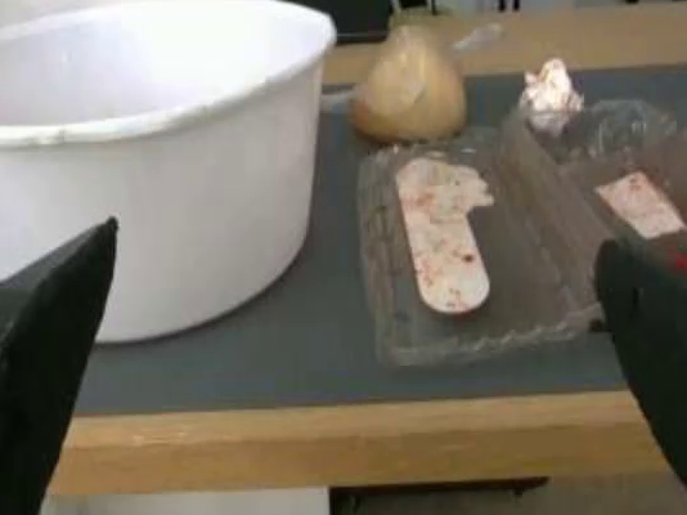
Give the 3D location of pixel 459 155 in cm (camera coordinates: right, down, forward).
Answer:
(8.0, -5.3, 44.1)

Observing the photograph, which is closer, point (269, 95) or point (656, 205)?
point (269, 95)

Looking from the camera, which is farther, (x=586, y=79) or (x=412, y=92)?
(x=586, y=79)

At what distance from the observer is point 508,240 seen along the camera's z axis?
0.361m

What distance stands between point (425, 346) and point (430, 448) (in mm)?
40

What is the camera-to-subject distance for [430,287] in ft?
1.068

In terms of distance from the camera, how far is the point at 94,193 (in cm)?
25.9

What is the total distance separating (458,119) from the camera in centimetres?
48.9

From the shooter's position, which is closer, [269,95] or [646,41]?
[269,95]

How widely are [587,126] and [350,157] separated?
6.61 inches

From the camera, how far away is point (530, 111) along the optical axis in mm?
468

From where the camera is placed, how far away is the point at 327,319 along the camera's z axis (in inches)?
12.44

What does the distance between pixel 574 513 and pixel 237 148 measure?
1196mm

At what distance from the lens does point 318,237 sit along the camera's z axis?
37.8 centimetres

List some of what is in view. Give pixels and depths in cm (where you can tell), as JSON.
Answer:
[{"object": "open clear hinged tray", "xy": [578, 224]}, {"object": "tissue wad", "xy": [548, 89], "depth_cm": 48.7}]

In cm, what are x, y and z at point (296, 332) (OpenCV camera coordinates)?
(-2.4, 2.8, 30.7)

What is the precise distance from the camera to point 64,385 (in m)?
0.100
